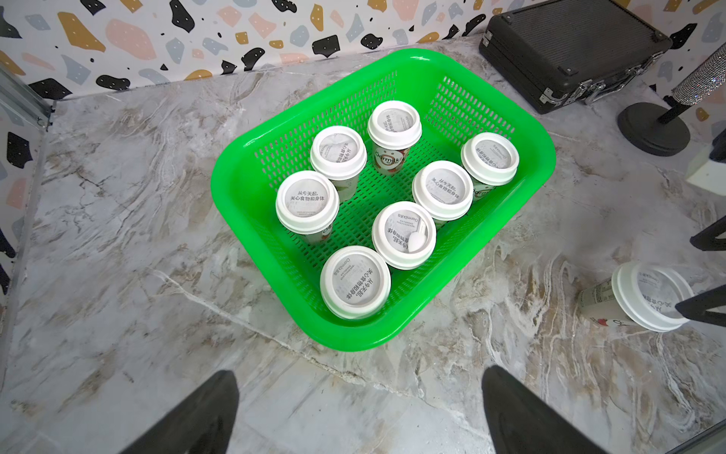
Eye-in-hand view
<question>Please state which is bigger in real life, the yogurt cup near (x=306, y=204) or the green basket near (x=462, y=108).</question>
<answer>The green basket</answer>
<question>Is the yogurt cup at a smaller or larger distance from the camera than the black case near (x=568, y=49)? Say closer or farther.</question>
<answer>Closer</answer>
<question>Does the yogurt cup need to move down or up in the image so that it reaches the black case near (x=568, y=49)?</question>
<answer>Up</answer>
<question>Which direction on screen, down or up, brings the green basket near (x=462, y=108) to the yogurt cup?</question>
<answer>Down</answer>
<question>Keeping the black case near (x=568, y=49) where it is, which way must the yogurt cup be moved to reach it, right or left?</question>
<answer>Right</answer>
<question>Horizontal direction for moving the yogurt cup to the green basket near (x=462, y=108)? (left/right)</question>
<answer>Right</answer>
